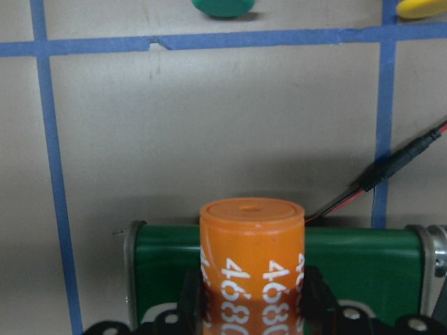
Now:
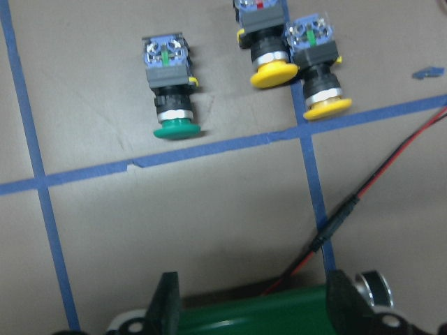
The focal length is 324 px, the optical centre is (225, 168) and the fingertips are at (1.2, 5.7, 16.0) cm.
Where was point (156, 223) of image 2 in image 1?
[176, 123]
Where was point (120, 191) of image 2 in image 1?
[137, 76]
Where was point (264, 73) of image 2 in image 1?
out of view
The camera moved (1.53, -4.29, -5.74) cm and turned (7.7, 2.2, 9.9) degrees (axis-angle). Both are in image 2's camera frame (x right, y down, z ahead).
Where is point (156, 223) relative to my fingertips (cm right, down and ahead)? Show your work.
Same point in image 1: (176, 123)
Lens distortion: small
Without the rotation = (176, 123) rotated by (-7.7, -2.2, -9.9) degrees = (160, 177)
Shift in y = 177 - 223 = -46 px
Pixels from centre = 177 - 168 = 9 px
Depth = (focal length · move down - pixels from centre · move ahead) / shift = (324 · (-4.29) - 9 · (-5.74)) / (-46) = (-1389.96 - (-51.66)) / (-46) = -1338.3 / (-46) = 29.1 cm
Right of the camera = (x - centre x) · depth / focal length = (156 - 225) · 29.1 / 324 = -6.2 cm
Down from the camera = (y - centre y) · depth / focal length = (223 - 168) · 29.1 / 324 = 4.9 cm
From the fingertips = (right, down, depth) - fingertips = (-6.2, 4.9, 29.1) - (1.2, 5.7, 16.0) = (-7.4, -0.8, 13.1) cm
Between the fingers? no
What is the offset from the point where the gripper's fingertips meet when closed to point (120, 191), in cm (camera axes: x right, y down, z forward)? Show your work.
Same point in image 1: (137, 76)
Lens distortion: small
Without the rotation = (137, 76) rotated by (-7.7, -2.2, -9.9) degrees = (115, 138)
Shift in y = 138 - 191 = -53 px
Pixels from centre = 138 - 168 = -30 px
Depth = (focal length · move down - pixels from centre · move ahead) / shift = (324 · (-4.29) - (-30) · (-5.74)) / (-53) = (-1389.96 - 172.2) / (-53) = -1562.16 / (-53) = 29.5 cm
Right of the camera = (x - centre x) · depth / focal length = (120 - 225) · 29.5 / 324 = -9.6 cm
Down from the camera = (y - centre y) · depth / focal length = (191 - 168) · 29.5 / 324 = 2.1 cm
From the fingertips = (right, down, depth) - fingertips = (-9.6, 2.1, 29.5) - (1.2, 5.7, 16.0) = (-10.8, -3.6, 13.5) cm
Between the fingers? no
